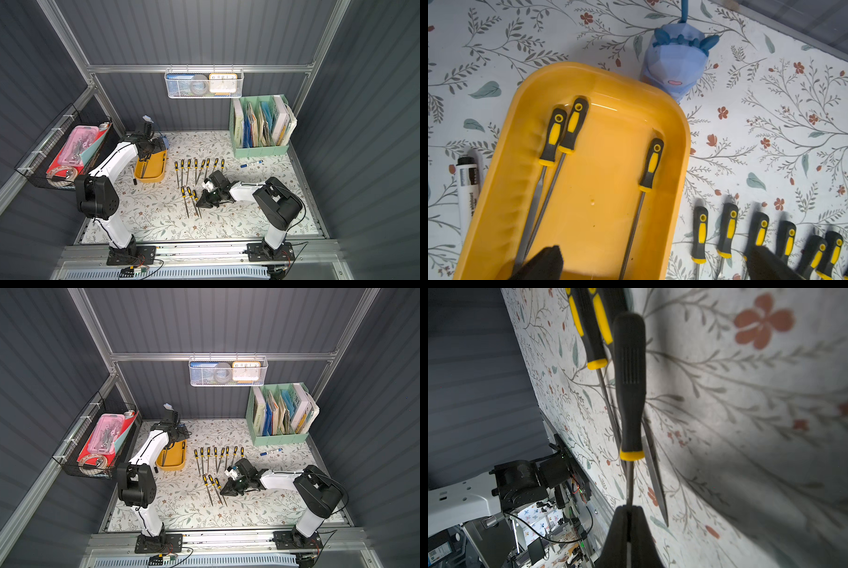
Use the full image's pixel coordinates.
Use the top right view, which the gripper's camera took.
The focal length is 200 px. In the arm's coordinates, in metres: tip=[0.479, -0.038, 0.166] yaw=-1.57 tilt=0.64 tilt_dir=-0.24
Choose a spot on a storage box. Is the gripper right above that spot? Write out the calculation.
Storage box: at (595, 73)
Going straight down, the gripper lands at: (630, 208)
Error right in the picture ≈ -0.039 m
Error up in the picture ≈ 0.125 m
Picture right, in the arm's axes = (cos(yaw), sin(yaw)) = (cos(-1.57), sin(-1.57)) = (0.001, -1.000)
Picture up, in the arm's axes = (-sin(yaw), cos(yaw)) = (1.000, 0.001)
Move = error right · picture right + error up · picture up = -0.039 · (0.001, -1.000) + 0.125 · (1.000, 0.001) = (0.125, 0.039) m
Goal = tip + move = (0.479, -0.038) + (0.125, 0.039) = (0.604, 0.001) m
Distance to move = √(0.125² + 0.039²) = 0.131 m
Lined up (within 0.02 m)? 0.131 ≥ 0.02, so no
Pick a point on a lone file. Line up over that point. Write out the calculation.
Lone file: at (652, 163)
Going straight down, the gripper lands at: (630, 208)
Error right in the picture ≈ 0.024 m
Error up in the picture ≈ 0.050 m
Picture right, in the arm's axes = (cos(yaw), sin(yaw)) = (cos(-1.57), sin(-1.57)) = (0.001, -1.000)
Picture up, in the arm's axes = (-sin(yaw), cos(yaw)) = (1.000, 0.001)
Move = error right · picture right + error up · picture up = 0.024 · (0.001, -1.000) + 0.050 · (1.000, 0.001) = (0.050, -0.024) m
Goal = tip + move = (0.479, -0.038) + (0.050, -0.024) = (0.529, -0.062) m
Distance to move = √(0.050² + (-0.024)²) = 0.055 m
Lined up already (within 0.02 m)? 0.055 ≥ 0.02, so no
